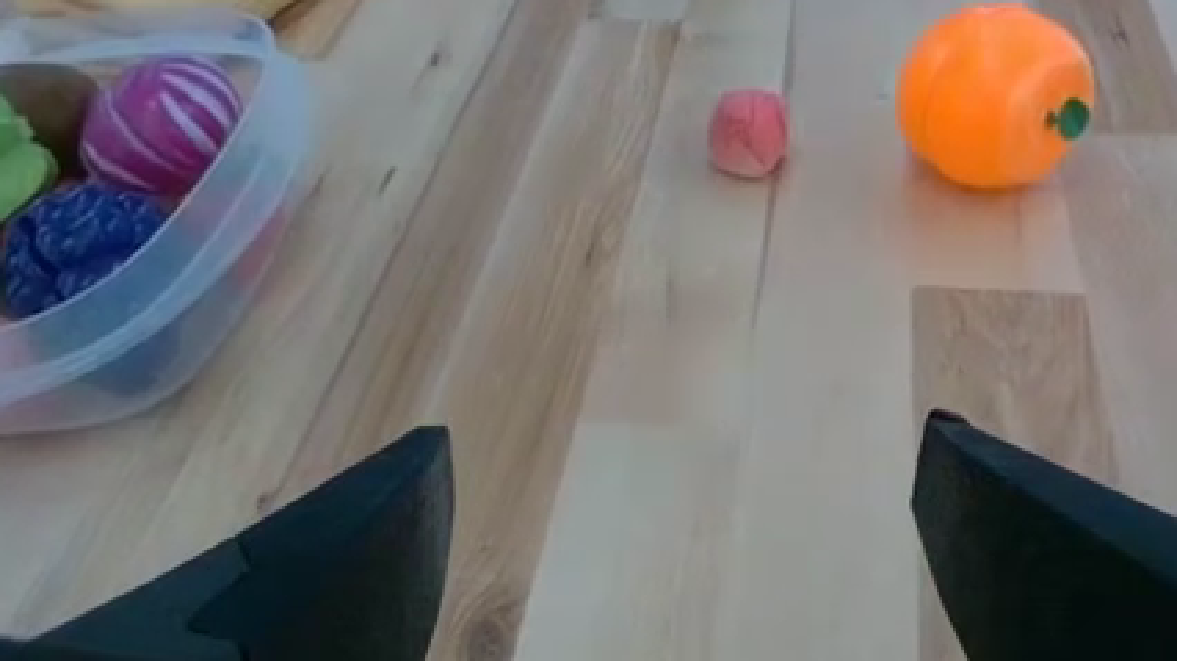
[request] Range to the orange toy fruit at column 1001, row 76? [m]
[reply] It's roughly 0.259m from the lens.
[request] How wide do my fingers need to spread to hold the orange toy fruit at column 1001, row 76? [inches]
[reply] It measures about 2.1in.
